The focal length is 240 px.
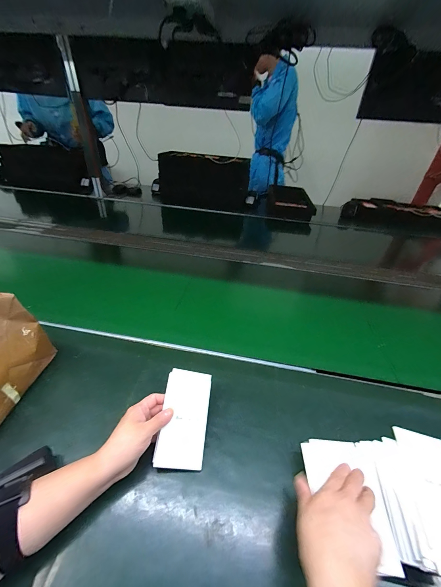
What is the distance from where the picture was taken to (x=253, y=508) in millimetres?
318

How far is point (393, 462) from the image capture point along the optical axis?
0.324 metres

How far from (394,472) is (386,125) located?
5.611 feet

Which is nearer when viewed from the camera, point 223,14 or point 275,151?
point 223,14

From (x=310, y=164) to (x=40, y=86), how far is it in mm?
1595

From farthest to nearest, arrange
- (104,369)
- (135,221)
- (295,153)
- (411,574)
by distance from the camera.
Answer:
(295,153) → (135,221) → (104,369) → (411,574)

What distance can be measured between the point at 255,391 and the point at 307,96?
1745 millimetres

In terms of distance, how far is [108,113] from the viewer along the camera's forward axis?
54.59 inches

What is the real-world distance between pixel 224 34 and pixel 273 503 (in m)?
1.219

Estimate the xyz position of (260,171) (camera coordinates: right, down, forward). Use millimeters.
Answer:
(282, -856, 1698)

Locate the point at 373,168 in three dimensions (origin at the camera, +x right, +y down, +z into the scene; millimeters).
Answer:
(1022, -837, 1618)

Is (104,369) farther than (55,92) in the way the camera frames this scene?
No

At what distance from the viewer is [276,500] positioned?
0.322m

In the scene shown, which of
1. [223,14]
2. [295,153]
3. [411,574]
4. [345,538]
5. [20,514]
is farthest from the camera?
[295,153]

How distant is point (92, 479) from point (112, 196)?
132.7 centimetres

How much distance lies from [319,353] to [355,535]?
0.362 m

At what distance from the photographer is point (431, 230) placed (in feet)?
4.457

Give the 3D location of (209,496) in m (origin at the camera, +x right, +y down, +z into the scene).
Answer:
(-0.015, 0.277, 0.331)

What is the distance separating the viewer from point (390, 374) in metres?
0.497

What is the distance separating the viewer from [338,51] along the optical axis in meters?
0.865

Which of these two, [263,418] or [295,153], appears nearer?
[263,418]

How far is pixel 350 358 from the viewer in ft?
1.761

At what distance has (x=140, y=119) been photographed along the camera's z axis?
1147 millimetres
